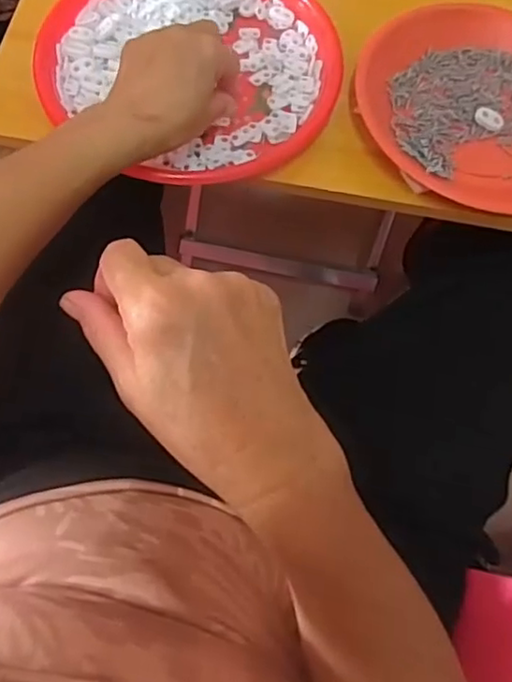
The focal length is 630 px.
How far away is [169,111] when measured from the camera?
1.233 ft

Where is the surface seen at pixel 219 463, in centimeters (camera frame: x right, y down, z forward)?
(-1.7, 4.7, 26.9)

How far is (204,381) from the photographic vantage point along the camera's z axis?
0.859 ft

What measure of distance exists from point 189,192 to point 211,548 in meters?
0.58

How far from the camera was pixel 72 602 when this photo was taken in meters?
0.32

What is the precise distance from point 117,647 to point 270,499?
4.17 inches

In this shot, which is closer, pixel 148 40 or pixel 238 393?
pixel 238 393

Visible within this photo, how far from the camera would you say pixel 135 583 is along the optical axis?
34.6 centimetres

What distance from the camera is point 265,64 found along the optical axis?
49.0 centimetres

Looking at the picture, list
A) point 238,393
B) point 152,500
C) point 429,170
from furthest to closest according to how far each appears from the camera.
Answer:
point 429,170
point 152,500
point 238,393

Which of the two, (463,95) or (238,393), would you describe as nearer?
(238,393)

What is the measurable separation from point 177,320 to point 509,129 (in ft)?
1.21

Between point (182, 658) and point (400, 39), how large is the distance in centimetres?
45.2

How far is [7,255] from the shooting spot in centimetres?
31.4

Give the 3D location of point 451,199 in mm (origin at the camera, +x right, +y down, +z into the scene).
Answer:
(140, -107, 472)

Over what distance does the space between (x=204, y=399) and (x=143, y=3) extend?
0.38 metres

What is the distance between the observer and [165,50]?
1.262 feet

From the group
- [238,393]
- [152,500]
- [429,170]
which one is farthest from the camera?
[429,170]

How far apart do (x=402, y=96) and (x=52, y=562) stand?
1.345 feet

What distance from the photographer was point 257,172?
18.21 inches

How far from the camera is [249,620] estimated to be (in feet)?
1.17

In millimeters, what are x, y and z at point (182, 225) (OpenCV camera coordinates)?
(-106, -167, 876)
